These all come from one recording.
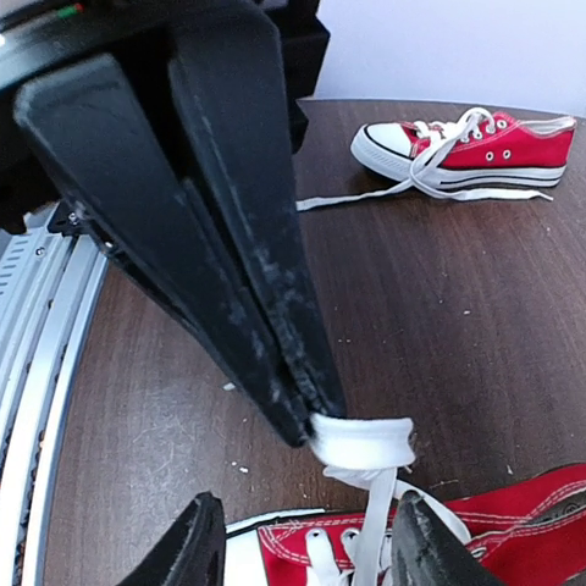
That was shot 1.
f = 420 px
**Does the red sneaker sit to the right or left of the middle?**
right

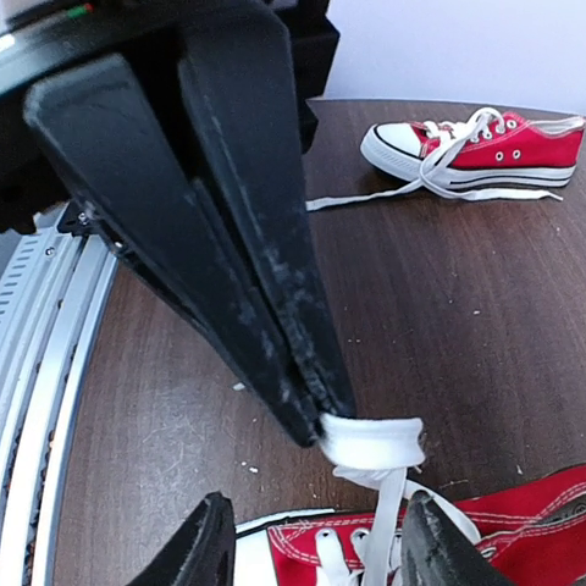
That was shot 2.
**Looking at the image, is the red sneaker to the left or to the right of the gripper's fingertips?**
right

